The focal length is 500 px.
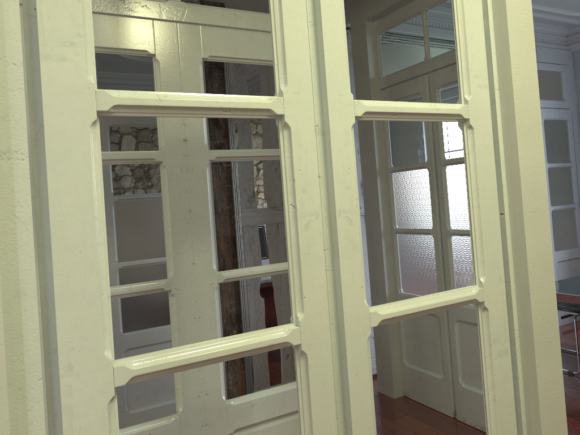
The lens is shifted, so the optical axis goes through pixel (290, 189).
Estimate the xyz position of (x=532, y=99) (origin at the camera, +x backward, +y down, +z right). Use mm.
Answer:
(-1257, -224, 608)

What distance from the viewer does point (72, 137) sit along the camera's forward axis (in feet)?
2.55

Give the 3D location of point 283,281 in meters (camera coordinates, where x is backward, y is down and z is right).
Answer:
(-3.62, 0.66, -0.05)

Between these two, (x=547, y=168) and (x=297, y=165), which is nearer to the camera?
(x=297, y=165)

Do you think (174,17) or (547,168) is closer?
(174,17)

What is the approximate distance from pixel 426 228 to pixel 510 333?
6.74ft

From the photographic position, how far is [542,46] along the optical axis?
509 centimetres

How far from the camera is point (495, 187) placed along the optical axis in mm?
1232

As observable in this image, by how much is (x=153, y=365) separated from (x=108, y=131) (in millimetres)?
2517

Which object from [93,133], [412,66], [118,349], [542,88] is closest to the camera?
[93,133]

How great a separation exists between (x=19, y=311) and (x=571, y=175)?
18.3ft

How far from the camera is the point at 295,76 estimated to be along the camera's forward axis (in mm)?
975

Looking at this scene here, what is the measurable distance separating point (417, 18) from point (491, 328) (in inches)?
99.4

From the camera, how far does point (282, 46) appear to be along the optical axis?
3.18ft

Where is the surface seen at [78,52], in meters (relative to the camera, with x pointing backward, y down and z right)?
(-0.79, -0.21, -0.33)

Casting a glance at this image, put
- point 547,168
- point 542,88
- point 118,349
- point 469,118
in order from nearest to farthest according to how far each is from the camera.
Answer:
point 469,118
point 118,349
point 547,168
point 542,88

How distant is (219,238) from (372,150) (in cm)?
124

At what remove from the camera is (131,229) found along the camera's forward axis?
3.12 meters

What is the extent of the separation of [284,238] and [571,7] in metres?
3.41

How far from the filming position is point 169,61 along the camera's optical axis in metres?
1.73

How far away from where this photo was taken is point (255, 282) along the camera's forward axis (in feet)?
11.5

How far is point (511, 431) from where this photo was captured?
1211mm

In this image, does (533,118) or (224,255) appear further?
(224,255)
